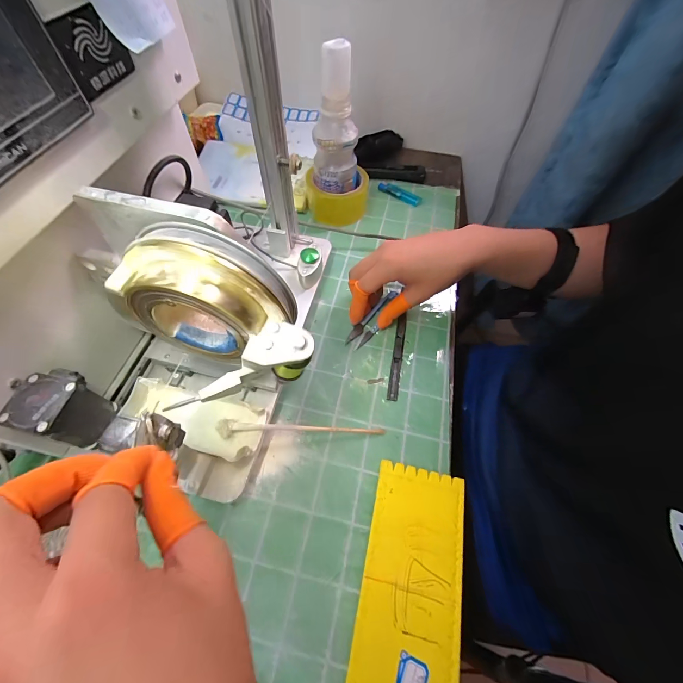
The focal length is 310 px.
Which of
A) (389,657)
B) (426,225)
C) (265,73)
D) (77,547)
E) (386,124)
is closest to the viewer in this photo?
(77,547)

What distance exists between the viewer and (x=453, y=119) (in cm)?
58.8

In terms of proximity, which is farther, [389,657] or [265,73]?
[265,73]

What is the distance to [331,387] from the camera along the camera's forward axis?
0.362m

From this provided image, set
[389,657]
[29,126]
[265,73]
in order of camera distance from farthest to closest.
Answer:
[265,73]
[389,657]
[29,126]

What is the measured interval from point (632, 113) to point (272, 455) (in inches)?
24.02

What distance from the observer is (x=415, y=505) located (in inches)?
11.51

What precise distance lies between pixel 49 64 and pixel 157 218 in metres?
0.102

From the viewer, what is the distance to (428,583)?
0.261 meters

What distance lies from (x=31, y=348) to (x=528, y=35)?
2.469 feet

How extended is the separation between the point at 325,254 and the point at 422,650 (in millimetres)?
422

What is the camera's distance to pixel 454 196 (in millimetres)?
551

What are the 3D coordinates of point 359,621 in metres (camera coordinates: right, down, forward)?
(0.014, 0.221, 0.249)

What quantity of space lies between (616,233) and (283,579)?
1.605 ft

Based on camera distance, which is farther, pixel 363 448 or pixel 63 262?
pixel 363 448

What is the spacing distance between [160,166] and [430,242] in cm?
28.6

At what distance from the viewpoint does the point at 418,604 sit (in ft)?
0.832

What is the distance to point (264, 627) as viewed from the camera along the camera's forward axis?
0.834 ft

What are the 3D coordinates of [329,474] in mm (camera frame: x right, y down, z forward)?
(-12, 133, 315)

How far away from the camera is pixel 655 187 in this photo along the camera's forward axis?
0.522 m

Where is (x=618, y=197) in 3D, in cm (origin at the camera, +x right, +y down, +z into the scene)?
(47.9, -24.9, 54.4)

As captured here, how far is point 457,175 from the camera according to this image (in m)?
0.575
